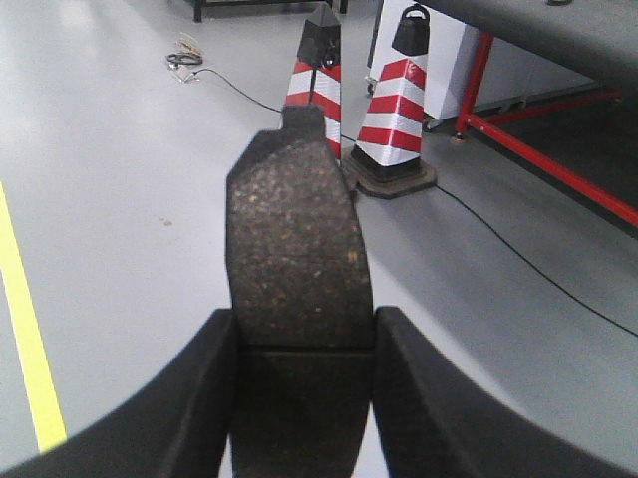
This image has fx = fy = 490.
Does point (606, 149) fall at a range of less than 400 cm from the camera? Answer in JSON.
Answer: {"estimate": true}
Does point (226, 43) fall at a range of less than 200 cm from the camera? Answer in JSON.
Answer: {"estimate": false}
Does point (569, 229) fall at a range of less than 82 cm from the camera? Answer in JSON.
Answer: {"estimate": false}
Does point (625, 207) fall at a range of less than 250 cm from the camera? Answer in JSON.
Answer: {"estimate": true}
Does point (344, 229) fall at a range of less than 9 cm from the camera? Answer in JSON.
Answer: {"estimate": false}
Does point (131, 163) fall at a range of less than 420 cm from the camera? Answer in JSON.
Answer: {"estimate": true}
